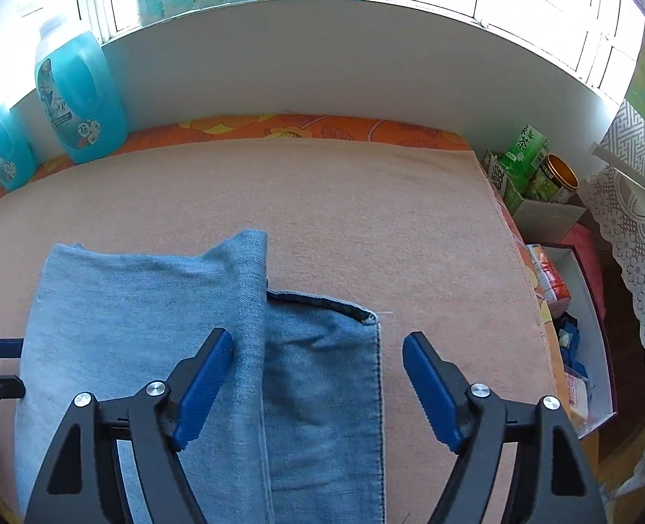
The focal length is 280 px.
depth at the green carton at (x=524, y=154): 31 cm
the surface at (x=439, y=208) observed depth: 26 cm
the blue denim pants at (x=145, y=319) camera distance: 13 cm
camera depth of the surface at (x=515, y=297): 21 cm
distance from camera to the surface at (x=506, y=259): 23 cm
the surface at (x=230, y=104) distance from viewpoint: 35 cm
